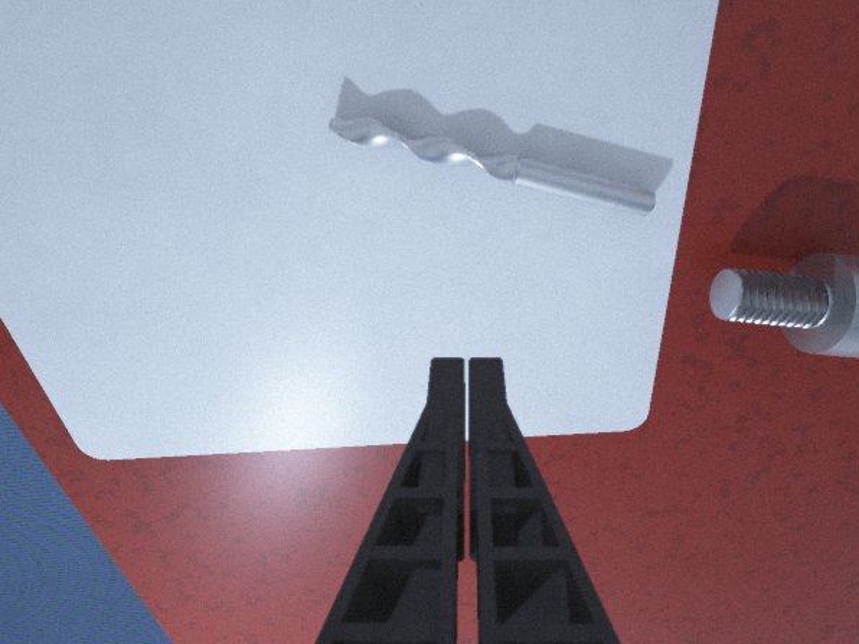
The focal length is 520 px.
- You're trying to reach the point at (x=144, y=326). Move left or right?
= left
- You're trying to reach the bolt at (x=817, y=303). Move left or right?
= right
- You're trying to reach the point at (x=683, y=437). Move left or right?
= right
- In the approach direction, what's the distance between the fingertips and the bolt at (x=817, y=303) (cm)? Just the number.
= 6.7
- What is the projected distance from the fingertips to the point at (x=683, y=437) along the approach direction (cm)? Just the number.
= 9.5
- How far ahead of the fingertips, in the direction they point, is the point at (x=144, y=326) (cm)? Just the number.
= 8.7
